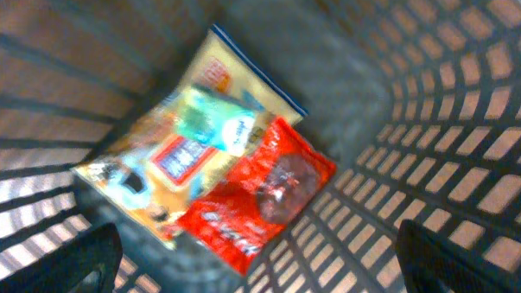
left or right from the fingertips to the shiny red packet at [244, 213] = left
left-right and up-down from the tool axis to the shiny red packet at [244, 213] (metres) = 0.02 left; 0.13 down
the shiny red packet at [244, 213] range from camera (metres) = 0.29
